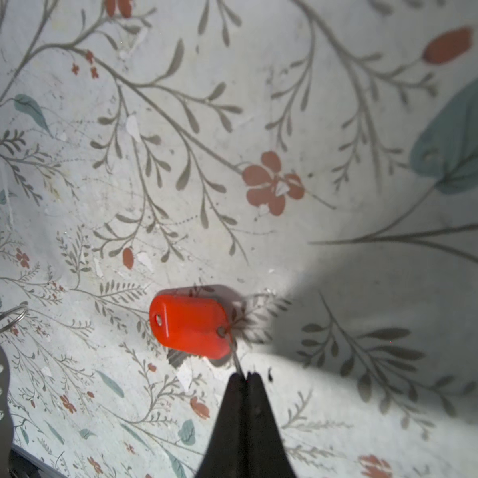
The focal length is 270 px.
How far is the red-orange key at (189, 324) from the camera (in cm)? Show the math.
True size ≈ 2.2 cm
Opposite edges: (187, 352), (193, 297)
Size in the image = √((193 - 187)² + (352 - 297)²) = 55 px
Depth = focal length · true size / size in the image = 270 · 2.2 / 55 = 10.8 cm
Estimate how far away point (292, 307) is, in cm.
9.4
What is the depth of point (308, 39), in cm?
6.7
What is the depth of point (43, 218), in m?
0.149
